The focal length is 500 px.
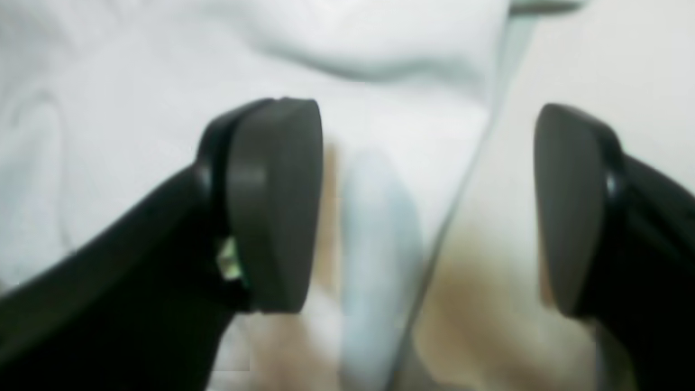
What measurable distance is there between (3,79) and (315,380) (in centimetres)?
18.4

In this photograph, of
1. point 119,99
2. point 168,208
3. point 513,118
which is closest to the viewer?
point 168,208

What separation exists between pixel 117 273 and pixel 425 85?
8.9 centimetres

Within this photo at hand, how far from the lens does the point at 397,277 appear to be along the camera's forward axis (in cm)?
14.1

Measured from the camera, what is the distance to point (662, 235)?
0.222ft

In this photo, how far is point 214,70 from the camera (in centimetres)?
17.0

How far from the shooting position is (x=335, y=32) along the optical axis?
13.9 cm

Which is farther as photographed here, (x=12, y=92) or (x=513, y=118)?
(x=12, y=92)

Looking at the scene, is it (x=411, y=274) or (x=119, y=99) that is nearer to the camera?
(x=411, y=274)

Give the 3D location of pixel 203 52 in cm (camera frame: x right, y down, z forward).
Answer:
(-4.7, -4.7, 17.1)

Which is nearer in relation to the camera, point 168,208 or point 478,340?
point 168,208

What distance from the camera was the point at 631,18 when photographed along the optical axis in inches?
4.06

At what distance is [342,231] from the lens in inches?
5.82

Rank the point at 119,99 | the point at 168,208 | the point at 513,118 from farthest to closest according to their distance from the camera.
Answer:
the point at 119,99
the point at 513,118
the point at 168,208

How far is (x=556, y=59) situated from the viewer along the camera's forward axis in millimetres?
113

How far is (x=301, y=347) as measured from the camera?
16.1 cm

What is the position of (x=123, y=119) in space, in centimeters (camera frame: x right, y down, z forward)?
(-7.9, -2.7, 19.0)

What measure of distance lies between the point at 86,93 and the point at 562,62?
0.17 m

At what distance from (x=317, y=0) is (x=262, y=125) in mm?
67

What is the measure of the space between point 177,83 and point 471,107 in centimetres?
10.5

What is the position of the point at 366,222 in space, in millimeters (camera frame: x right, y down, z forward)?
(6, 8, 143)

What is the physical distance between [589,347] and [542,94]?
64 millimetres

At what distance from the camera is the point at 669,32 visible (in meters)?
0.10
